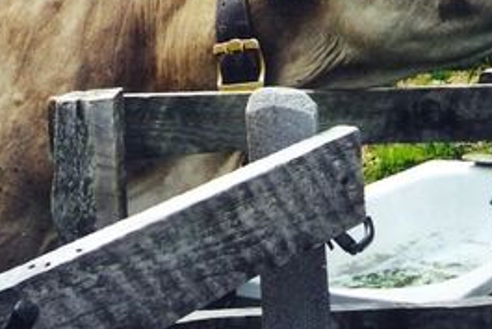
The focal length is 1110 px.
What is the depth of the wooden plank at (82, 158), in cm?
170.2
